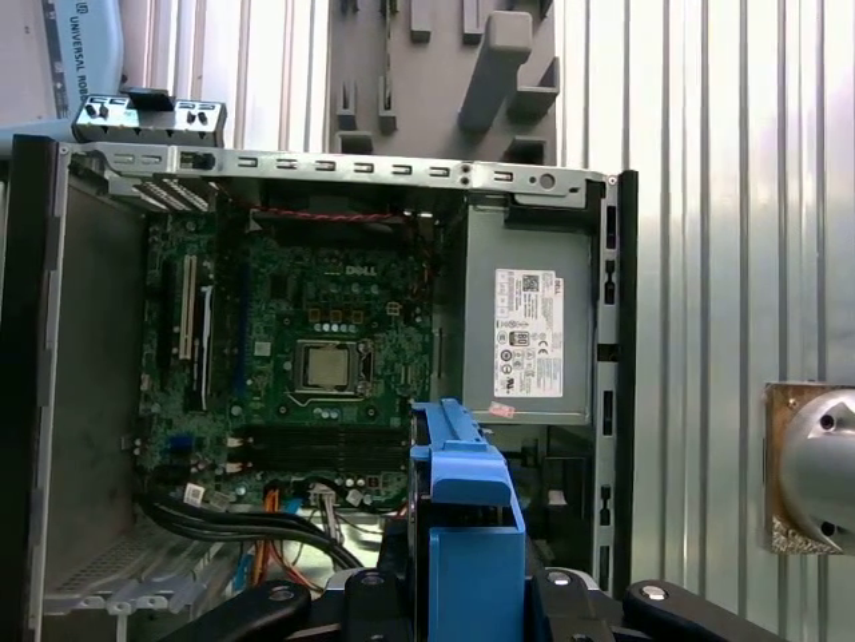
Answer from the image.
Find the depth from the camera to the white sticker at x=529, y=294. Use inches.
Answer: 12.7
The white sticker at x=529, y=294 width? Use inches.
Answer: 1.6
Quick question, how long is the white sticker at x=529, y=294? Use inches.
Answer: 3.0
